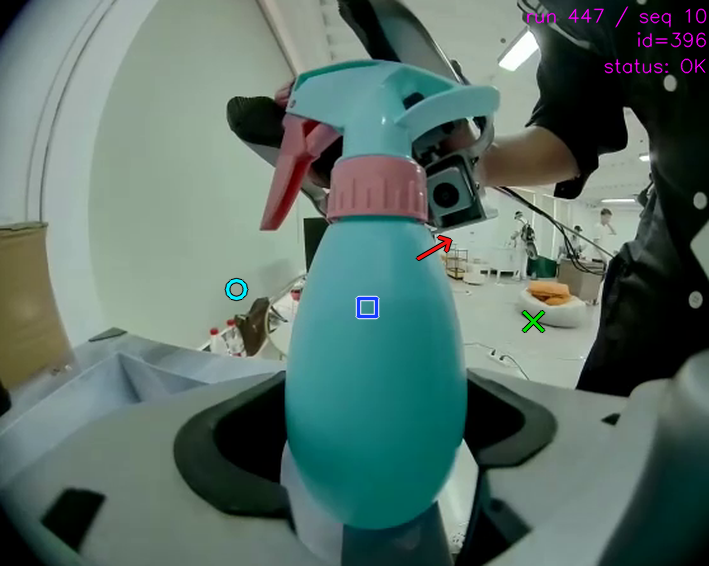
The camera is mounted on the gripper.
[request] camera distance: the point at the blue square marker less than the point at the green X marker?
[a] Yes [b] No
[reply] a
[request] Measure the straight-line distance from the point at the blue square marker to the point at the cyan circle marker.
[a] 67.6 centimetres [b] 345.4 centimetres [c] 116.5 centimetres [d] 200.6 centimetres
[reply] c
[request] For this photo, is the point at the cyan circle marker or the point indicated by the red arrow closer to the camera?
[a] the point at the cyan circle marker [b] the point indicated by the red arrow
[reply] a
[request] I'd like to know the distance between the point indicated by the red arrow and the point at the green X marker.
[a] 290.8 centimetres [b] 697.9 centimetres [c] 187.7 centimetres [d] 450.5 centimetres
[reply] a
